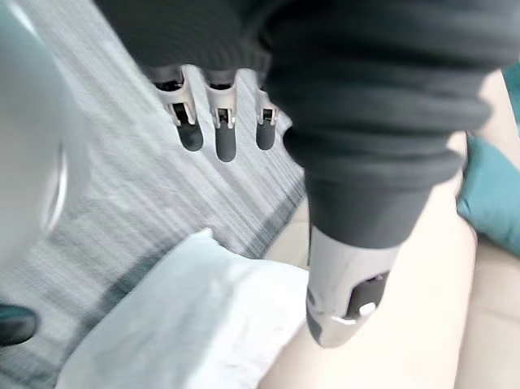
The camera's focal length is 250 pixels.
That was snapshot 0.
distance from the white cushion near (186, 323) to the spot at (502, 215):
98.0 cm.
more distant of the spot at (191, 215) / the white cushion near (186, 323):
The spot at (191, 215).
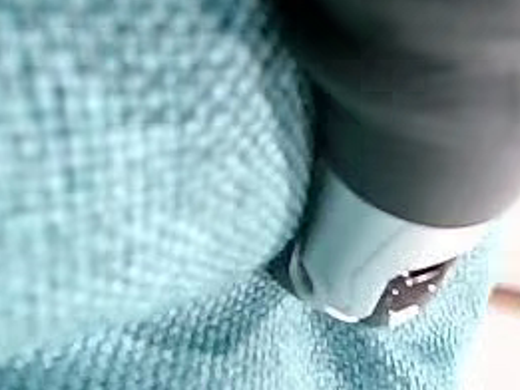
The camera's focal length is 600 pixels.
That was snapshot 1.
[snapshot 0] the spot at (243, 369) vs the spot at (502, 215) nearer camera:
The spot at (243, 369).
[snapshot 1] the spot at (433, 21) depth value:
6.3 cm.
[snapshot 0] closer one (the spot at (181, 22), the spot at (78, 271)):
The spot at (181, 22).
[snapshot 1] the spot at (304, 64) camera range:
7.1 cm.
